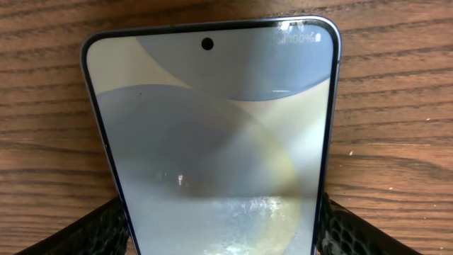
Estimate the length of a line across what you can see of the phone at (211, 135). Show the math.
Actual span ≈ 7.7 cm
Endpoints: (101, 135), (329, 135)
Span in the image = 329 - 101 = 228 px
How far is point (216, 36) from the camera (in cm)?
6.5
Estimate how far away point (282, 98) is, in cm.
7.1
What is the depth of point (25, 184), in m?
0.093
